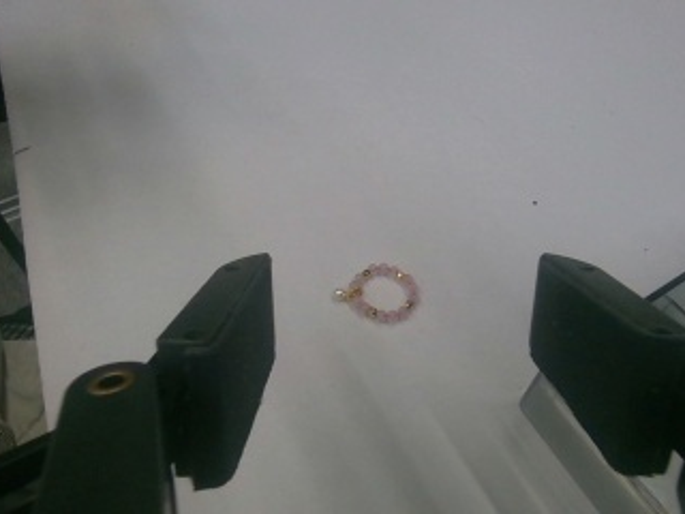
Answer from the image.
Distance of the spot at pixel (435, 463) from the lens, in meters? Around 0.155m.
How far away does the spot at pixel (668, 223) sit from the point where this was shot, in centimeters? Around 19.9cm.
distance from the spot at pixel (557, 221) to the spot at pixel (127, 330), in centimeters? Around 19.0cm.
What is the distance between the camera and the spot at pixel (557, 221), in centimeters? Around 20.5cm.
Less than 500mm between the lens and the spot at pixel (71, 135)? Yes.
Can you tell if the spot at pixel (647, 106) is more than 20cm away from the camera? Yes.
